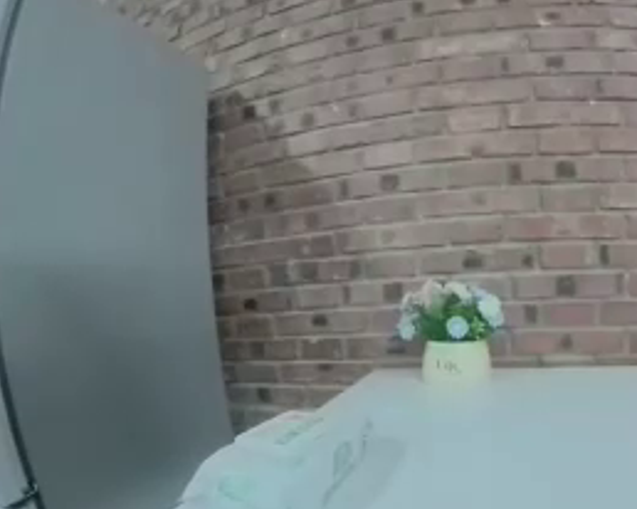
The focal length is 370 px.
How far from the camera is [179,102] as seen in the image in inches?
33.25

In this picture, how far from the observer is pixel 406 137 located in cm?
78.2

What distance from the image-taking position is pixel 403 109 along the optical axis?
787 millimetres

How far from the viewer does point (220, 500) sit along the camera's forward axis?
0.259 meters

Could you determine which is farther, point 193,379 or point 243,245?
point 243,245

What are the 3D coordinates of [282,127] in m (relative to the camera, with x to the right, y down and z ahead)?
(-0.089, -0.298, 0.913)

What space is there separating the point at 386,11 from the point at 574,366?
0.885 meters

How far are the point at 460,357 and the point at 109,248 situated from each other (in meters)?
0.639

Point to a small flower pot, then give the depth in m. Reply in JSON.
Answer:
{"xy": [450, 339], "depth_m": 0.584}

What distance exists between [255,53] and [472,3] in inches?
20.72

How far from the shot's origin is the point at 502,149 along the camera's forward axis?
692mm

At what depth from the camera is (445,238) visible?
0.734 m

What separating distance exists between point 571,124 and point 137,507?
3.645 ft

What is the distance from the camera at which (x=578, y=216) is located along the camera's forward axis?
61.7 centimetres

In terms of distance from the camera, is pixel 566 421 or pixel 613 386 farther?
pixel 613 386

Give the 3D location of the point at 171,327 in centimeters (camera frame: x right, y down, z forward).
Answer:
(-30.4, 13.8, 77.2)

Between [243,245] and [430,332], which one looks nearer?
[430,332]

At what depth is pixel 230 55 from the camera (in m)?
0.997
